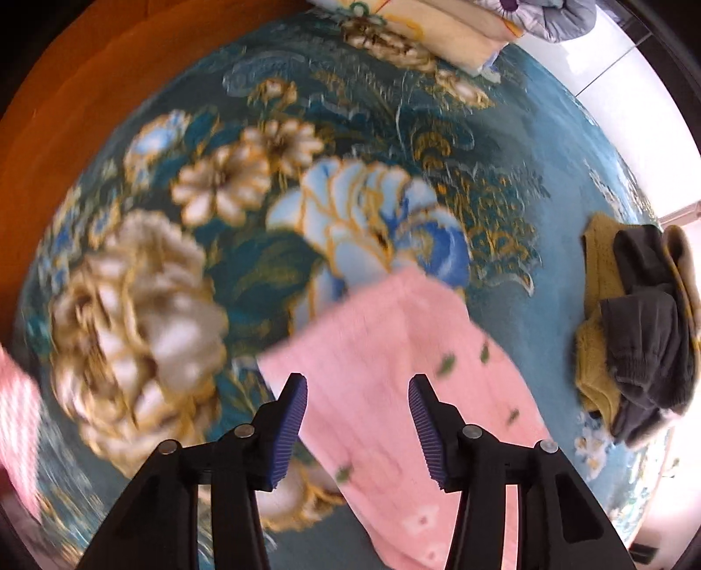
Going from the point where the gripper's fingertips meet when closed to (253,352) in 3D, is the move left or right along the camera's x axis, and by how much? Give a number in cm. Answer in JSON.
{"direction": "left", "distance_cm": 7.4}

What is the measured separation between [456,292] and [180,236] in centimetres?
24.6

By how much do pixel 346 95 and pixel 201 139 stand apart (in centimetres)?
16.8

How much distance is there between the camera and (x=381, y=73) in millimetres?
264

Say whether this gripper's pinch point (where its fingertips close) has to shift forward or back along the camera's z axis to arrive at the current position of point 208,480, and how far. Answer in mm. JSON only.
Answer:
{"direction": "back", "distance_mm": 70}

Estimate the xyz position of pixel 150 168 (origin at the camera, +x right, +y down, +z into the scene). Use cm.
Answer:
(-19.3, -13.1, 17.9)

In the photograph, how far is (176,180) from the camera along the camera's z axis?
186 mm

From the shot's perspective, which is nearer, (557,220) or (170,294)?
(170,294)

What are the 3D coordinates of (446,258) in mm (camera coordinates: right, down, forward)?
(86, -43, 238)

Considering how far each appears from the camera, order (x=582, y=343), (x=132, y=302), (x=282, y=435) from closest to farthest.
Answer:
(x=282, y=435)
(x=132, y=302)
(x=582, y=343)

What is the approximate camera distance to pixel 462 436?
7.2 centimetres

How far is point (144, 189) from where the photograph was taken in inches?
6.94

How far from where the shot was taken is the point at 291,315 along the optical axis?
200mm

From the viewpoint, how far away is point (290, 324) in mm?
198

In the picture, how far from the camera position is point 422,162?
0.824ft

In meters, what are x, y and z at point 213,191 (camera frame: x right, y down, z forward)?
(-0.120, -0.097, 0.195)

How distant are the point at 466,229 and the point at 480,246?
2.3cm

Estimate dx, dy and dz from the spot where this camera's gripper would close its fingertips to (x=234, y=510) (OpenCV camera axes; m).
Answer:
(-0.027, 0.013, -0.086)

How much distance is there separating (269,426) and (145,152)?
0.925 ft

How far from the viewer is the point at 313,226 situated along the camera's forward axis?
0.21 meters

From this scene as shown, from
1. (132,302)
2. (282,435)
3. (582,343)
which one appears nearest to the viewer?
(282,435)

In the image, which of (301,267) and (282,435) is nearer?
(282,435)

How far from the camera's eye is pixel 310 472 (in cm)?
18.3

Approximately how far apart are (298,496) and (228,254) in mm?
203

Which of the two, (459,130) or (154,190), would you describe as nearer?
(154,190)

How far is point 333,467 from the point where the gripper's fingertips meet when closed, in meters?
0.08

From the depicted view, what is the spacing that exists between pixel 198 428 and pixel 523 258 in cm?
35.9
